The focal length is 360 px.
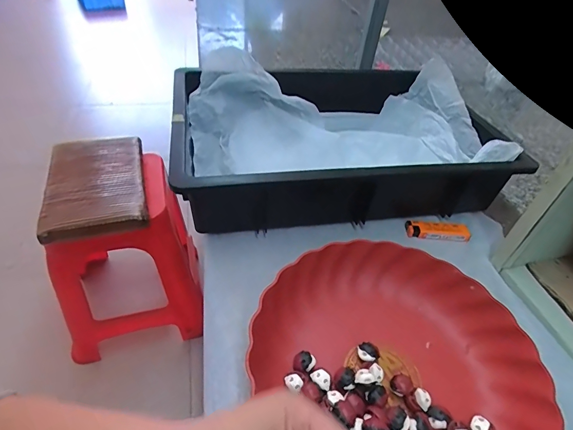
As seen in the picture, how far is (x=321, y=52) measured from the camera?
40.44 inches

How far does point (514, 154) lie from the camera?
0.454 m

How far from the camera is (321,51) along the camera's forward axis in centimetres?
103.2

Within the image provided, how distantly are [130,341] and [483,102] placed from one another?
1.149 meters

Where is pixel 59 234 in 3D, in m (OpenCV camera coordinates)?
(-0.485, 0.041, 0.771)

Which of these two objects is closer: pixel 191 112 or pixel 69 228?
pixel 191 112

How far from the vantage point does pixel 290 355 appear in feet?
1.079

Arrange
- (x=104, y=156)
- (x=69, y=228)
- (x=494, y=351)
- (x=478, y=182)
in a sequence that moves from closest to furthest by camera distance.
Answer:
(x=494, y=351)
(x=478, y=182)
(x=69, y=228)
(x=104, y=156)

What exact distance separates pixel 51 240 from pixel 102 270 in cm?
62.3

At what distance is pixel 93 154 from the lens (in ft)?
3.215

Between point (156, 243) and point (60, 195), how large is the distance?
9.61 inches

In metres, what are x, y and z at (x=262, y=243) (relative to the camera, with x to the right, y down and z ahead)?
(-0.029, 0.034, 0.433)

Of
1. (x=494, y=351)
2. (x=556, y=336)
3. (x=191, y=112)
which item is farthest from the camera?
(x=191, y=112)

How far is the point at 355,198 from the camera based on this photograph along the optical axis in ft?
1.443

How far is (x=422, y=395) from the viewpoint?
1.009 feet

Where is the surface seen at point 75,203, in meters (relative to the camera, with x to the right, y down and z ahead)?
(-0.487, -0.027, 0.831)

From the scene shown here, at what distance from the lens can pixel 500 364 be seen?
0.332m

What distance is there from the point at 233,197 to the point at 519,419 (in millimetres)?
328

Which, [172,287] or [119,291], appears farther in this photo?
[119,291]

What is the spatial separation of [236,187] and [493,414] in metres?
0.313

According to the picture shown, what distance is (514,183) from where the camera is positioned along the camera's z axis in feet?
1.939

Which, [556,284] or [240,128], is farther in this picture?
[240,128]

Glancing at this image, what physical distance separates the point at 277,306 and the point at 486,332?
0.206 metres
